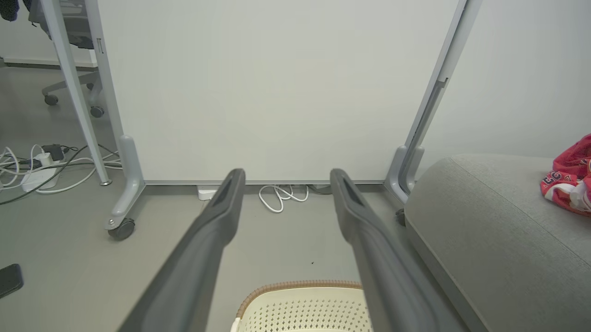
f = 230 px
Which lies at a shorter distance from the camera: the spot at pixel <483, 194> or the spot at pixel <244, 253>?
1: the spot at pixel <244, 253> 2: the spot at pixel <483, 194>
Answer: 2
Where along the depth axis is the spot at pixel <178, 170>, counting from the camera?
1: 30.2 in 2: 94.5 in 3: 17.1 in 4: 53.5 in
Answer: 1
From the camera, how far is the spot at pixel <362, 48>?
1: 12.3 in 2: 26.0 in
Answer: 2
